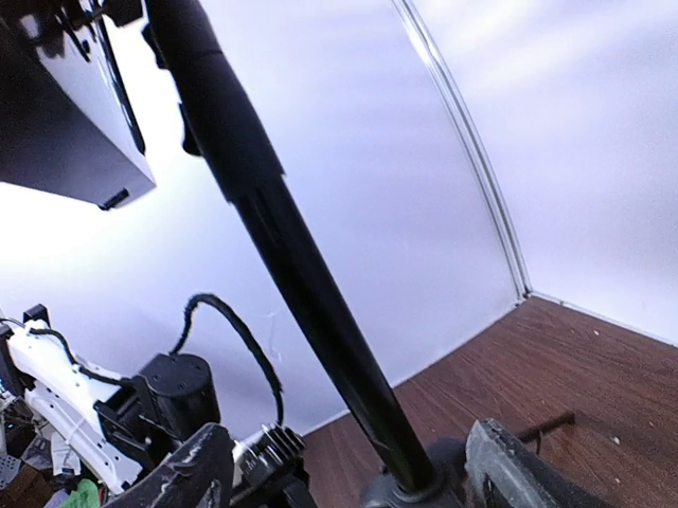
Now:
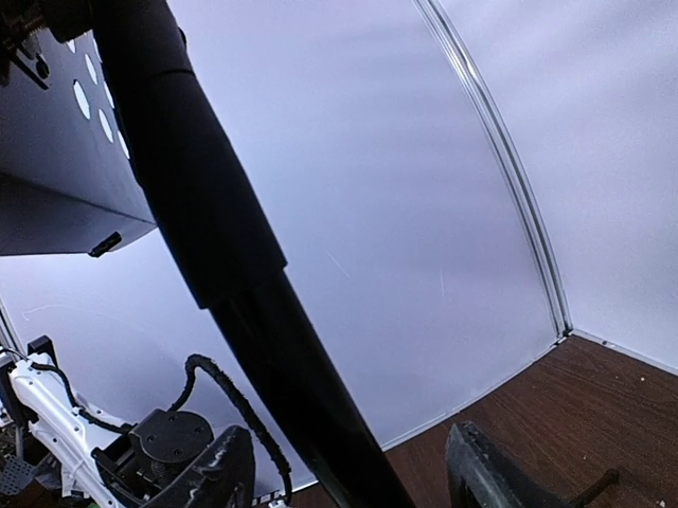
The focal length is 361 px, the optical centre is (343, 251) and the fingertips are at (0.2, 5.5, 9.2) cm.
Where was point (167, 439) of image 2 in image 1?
[171, 377]
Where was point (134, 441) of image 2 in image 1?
[137, 384]
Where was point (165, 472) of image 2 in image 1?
[171, 405]
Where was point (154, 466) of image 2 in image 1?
[160, 401]
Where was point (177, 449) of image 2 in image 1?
[181, 384]
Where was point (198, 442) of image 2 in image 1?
[199, 377]
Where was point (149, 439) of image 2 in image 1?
[154, 378]
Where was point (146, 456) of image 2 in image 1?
[153, 393]
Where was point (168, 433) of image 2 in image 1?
[171, 372]
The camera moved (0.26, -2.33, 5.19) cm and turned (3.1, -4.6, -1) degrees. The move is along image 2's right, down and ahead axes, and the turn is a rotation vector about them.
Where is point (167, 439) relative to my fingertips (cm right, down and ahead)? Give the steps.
Same point in image 1: (171, 377)
Lens distortion: too large to triangulate
Depth by eye ≈ 21.9 cm
Right of the camera ≈ -13.0 cm
Down from the camera ≈ 13.9 cm
From the fingertips = (right, down, depth) - fingertips = (-13.0, 13.9, 21.9) - (0.2, 5.5, 9.2) = (-13.2, 8.4, 12.7) cm
If I closed now, would that point be between the fingertips? no
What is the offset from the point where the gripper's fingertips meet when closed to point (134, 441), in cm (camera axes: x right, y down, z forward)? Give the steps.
Same point in image 1: (137, 384)
Lens distortion: too large to triangulate
Depth by eye ≈ 21.7 cm
Right of the camera ≈ -16.1 cm
Down from the camera ≈ 14.6 cm
From the fingertips = (right, down, depth) - fingertips = (-16.1, 14.6, 21.7) - (0.2, 5.5, 9.2) = (-16.3, 9.1, 12.5) cm
If I closed now, would that point be between the fingertips? no
